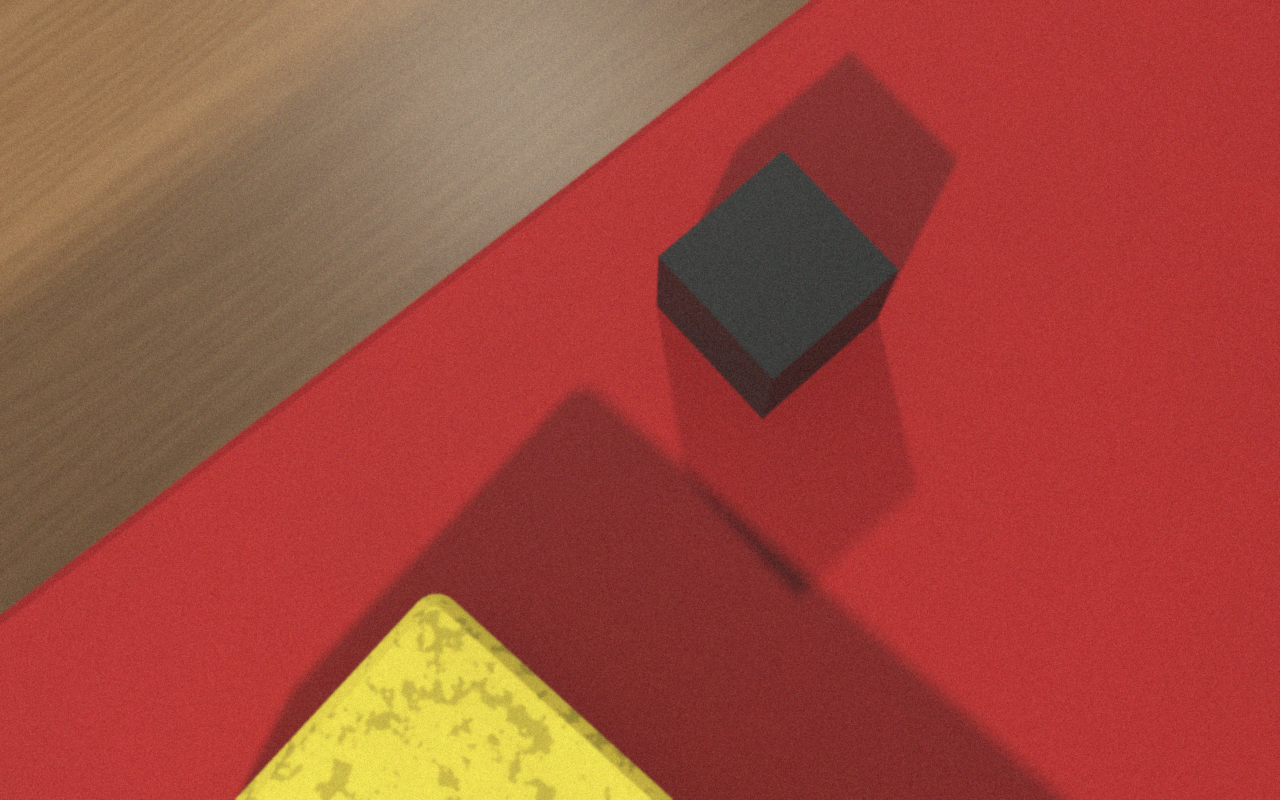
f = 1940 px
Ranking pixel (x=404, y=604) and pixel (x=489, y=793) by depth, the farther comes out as pixel (x=404, y=604).
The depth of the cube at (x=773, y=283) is 29 centimetres.
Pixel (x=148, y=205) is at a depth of 111 centimetres.
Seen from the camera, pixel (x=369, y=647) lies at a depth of 30 centimetres.
